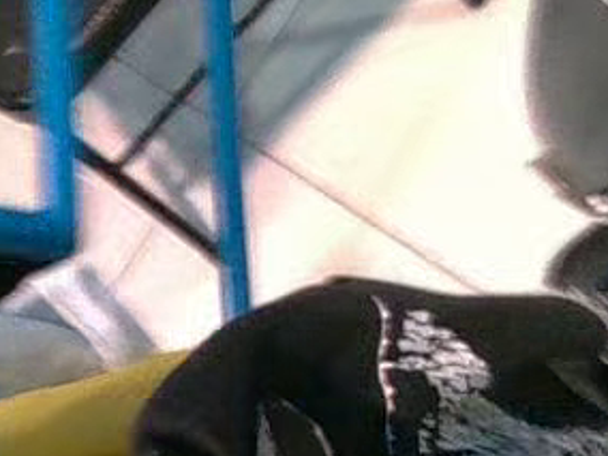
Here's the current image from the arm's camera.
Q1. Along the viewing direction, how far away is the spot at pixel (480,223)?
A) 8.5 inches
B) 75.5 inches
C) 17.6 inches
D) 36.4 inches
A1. D

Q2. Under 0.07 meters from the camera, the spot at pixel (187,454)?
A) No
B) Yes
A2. A

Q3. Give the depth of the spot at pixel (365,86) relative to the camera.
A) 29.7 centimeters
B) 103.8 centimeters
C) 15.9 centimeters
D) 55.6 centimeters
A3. B

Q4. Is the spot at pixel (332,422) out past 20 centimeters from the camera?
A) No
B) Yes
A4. A

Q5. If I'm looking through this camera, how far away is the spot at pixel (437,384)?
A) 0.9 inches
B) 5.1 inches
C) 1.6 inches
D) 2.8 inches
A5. B

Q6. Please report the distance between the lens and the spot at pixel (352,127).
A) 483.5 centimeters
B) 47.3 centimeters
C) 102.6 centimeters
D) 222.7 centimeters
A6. C

